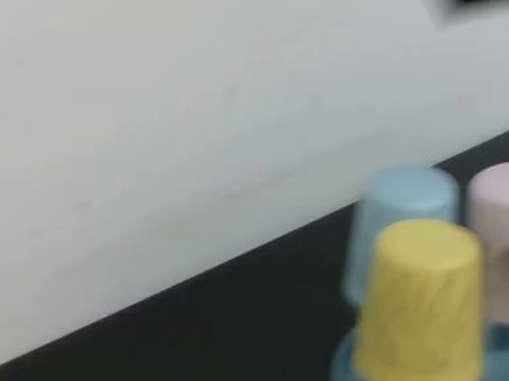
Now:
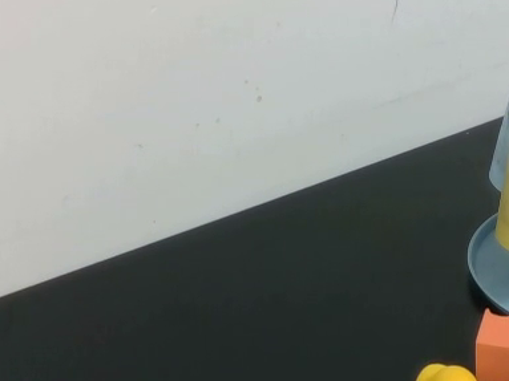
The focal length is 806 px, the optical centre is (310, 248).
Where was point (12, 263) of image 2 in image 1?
out of view
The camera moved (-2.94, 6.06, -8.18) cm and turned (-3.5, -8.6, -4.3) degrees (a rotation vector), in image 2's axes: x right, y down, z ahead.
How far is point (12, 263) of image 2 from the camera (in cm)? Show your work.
Same point in image 1: out of view, so can't triangulate
Depth by eye ≈ 68.8 cm
